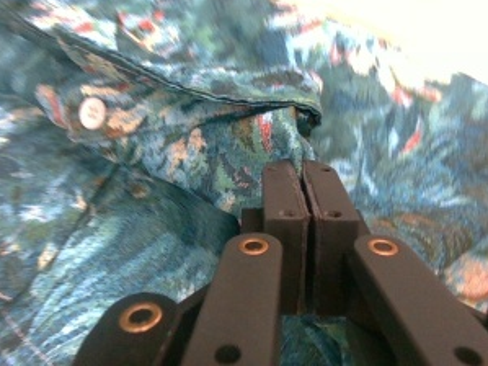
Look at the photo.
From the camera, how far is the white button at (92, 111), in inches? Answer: 6.3 in.
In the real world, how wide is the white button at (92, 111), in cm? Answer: That'd be about 1.2 cm.
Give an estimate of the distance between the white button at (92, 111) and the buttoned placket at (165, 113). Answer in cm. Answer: ~3.6 cm
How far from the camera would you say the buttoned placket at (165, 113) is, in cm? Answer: Around 15.2 cm.
